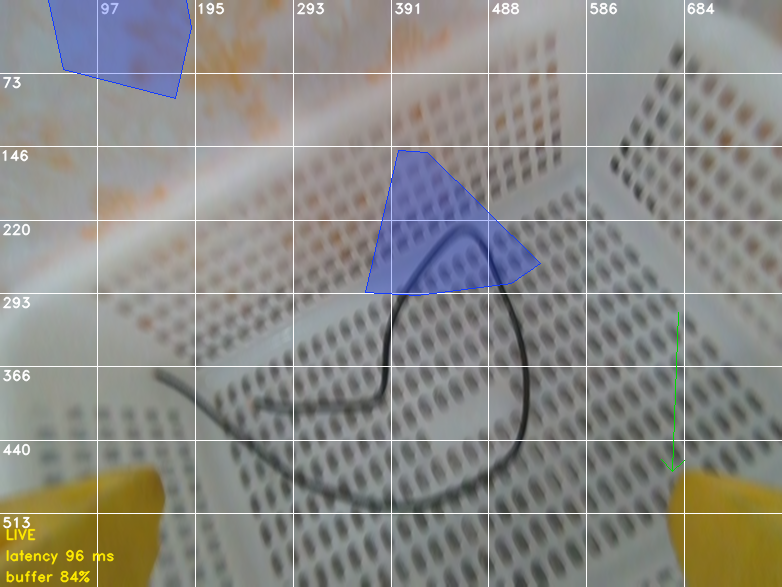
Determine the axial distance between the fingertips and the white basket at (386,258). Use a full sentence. Moving straight along its axis, the tool tip reaches the level of the white basket at (386,258) after 21 cm.
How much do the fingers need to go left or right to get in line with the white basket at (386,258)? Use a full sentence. I need to move sideways to line up with the white basket at (386,258), and the move is 2 cm left.
